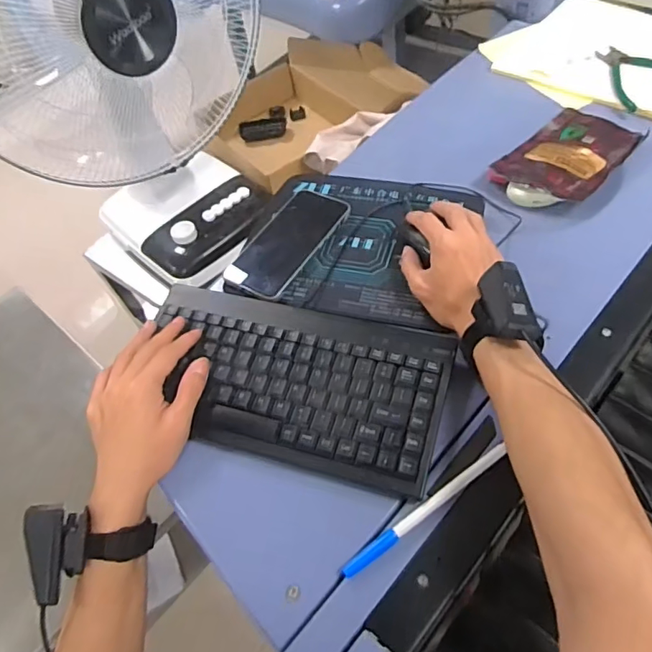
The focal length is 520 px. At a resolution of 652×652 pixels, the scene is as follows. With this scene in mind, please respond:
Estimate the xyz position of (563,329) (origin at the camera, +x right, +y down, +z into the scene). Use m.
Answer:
(0.224, 0.003, 0.492)

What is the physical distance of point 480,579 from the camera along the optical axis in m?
0.387

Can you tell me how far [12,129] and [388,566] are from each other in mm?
728

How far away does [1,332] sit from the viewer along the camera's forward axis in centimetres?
97.7

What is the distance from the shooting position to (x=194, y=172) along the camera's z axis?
1026mm

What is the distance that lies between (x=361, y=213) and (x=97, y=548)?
1.383 feet

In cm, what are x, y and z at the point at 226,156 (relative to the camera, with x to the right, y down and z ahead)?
(-20.6, -35.1, 108.2)

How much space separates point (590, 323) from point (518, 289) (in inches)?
4.95

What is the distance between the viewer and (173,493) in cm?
44.7

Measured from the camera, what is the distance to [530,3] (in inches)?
31.52

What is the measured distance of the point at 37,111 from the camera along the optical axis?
2.389 feet

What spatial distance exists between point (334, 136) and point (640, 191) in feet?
1.851

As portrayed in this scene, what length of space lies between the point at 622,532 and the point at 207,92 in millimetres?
848

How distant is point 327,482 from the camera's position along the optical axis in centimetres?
42.5

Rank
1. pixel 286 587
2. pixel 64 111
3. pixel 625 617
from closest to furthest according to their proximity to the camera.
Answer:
pixel 625 617, pixel 286 587, pixel 64 111

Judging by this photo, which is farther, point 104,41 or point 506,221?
point 104,41

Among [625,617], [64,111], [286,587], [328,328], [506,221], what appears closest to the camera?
[625,617]

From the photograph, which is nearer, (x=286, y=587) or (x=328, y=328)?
(x=286, y=587)

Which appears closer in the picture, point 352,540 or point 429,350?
point 352,540

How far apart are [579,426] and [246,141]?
1025 millimetres

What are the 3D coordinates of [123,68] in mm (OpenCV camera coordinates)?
(-277, -353, 716)

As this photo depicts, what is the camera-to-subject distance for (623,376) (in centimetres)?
46.3

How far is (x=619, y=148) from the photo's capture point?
61.1 cm
